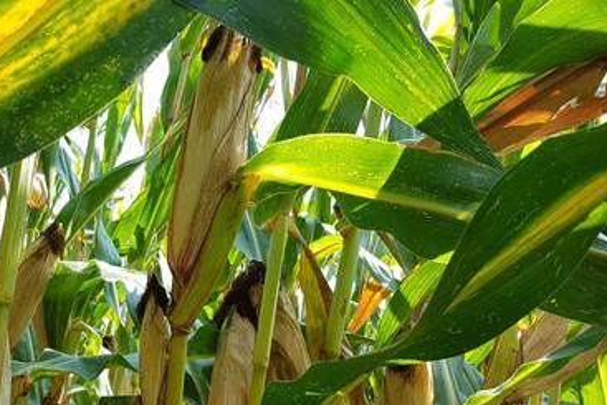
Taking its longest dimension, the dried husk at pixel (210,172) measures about 0.25 m.
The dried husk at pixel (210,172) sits 1.28 m from the camera.
